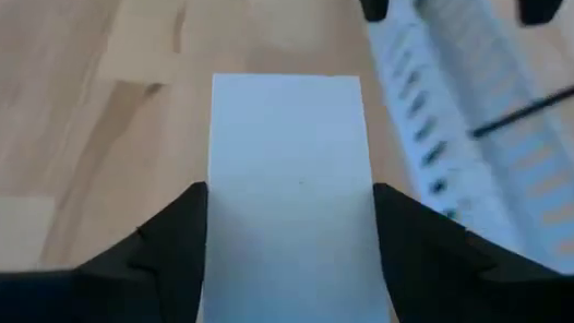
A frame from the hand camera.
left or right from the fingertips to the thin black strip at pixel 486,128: right
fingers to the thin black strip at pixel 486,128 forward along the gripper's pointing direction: 4.0 inches
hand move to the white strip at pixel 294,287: left: 0.1 inches, down: 0.5 inches and back: 0.8 inches
